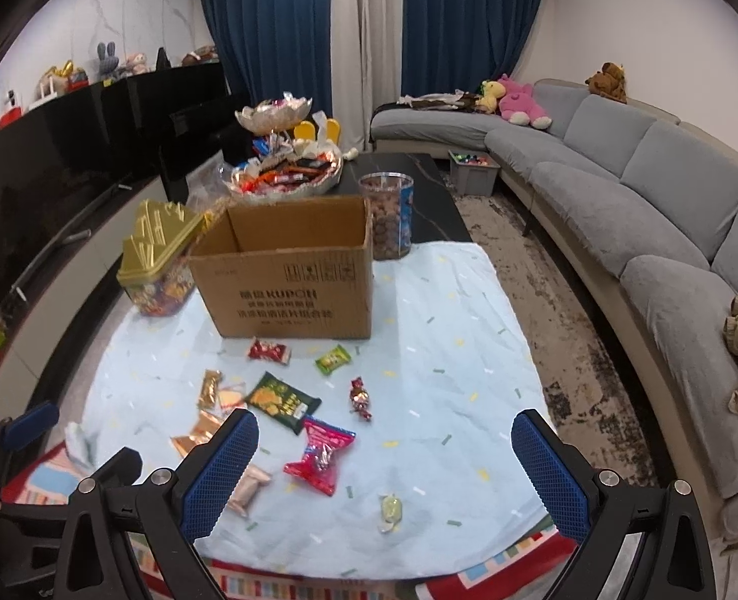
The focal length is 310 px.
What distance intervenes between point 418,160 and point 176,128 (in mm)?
1395

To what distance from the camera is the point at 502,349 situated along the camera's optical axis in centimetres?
39.9

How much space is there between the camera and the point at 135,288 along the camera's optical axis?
0.447m

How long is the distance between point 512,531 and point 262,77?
303.3cm

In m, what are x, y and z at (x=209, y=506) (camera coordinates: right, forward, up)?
(-0.048, 0.067, -0.059)

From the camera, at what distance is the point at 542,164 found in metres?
1.087

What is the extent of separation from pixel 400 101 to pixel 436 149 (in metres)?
0.550

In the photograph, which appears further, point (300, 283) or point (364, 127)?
point (364, 127)

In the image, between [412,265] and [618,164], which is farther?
[618,164]

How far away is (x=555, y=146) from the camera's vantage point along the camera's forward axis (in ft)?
4.607

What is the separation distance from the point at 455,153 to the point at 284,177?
1548 millimetres

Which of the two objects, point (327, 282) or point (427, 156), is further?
point (427, 156)

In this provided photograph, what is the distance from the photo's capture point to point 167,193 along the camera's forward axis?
5.080ft

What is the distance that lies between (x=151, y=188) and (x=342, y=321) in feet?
5.591

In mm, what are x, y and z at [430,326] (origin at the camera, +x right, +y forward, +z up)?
(88, 441, -38)

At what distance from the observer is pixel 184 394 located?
36.7 cm

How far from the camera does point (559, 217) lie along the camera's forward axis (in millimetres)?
1007

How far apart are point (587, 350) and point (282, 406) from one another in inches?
38.94

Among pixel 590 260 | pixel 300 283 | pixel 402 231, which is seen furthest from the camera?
pixel 590 260

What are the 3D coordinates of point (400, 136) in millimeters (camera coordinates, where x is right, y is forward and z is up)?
(189, 1801, 1058)

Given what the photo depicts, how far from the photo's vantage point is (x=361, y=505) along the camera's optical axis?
0.263 m

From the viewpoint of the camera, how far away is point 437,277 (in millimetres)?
523

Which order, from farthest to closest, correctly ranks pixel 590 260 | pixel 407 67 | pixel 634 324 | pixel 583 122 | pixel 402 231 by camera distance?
pixel 407 67
pixel 583 122
pixel 590 260
pixel 634 324
pixel 402 231
